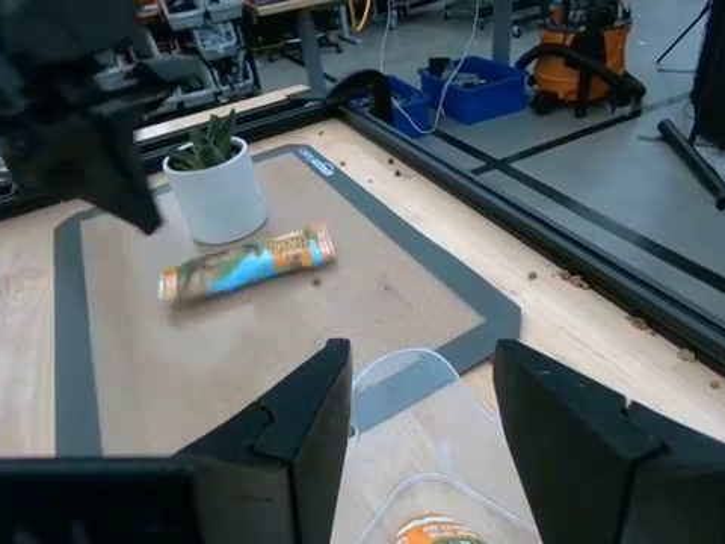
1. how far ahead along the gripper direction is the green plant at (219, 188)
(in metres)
0.321
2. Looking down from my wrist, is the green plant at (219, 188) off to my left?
Yes.
